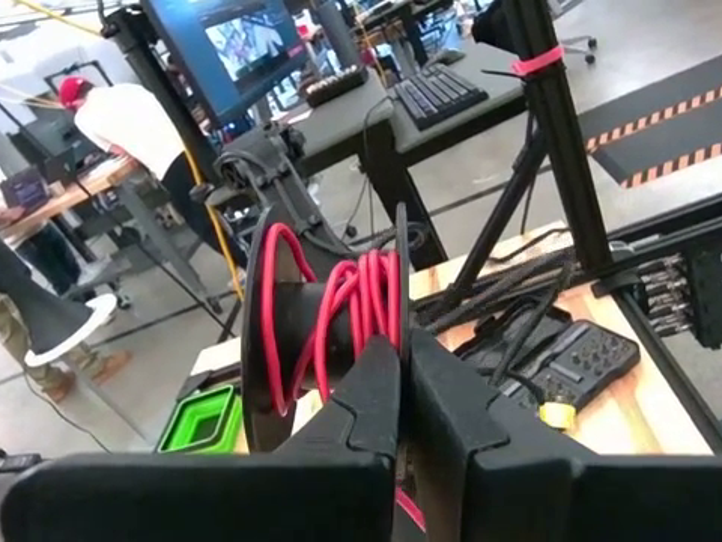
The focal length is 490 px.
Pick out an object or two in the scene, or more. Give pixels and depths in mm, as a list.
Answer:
- black reel [298, 307]: 128 mm

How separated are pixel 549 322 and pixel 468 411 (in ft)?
2.08

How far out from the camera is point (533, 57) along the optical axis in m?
0.54

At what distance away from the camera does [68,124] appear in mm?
3671

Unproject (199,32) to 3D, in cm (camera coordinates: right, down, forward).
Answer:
(-31.5, -46.5, 94.6)

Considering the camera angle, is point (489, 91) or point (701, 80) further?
point (701, 80)

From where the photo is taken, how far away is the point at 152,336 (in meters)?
3.10

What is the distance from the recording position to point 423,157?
1063mm

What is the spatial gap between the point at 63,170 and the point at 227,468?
367.5 centimetres

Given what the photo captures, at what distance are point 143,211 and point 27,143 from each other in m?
1.48

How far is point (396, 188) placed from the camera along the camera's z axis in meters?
1.10

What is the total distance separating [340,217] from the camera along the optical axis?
321.4 cm

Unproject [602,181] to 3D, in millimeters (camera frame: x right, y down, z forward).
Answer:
(1130, -419, 2282)

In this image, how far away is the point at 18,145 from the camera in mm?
3507

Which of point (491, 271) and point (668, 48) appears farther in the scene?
point (668, 48)

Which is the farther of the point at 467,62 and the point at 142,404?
the point at 142,404

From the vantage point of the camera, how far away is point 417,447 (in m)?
0.09

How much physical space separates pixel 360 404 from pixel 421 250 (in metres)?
1.12
